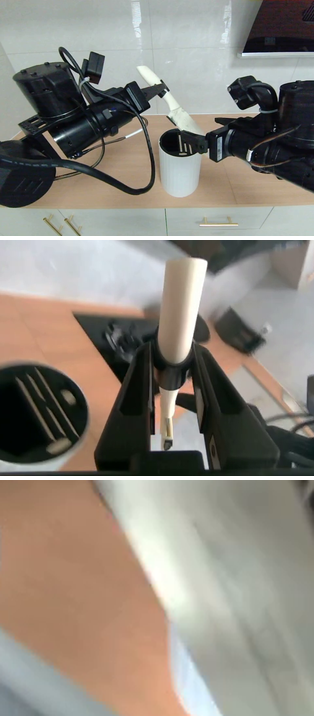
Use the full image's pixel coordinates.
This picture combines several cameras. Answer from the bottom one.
real distance the surface at (3, 698) to the surface at (173, 687): 100 cm
camera-to-surface at (106, 585) distance: 54 cm
shallower of the surface at (144, 673) and the surface at (3, 698): the surface at (144, 673)
lens-to-surface at (15, 505) distance: 61 cm
straight-line distance the surface at (144, 673) to the surface at (15, 505): 26 cm
the surface at (8, 518) camera depth: 60 cm
camera depth of the surface at (33, 529): 59 cm
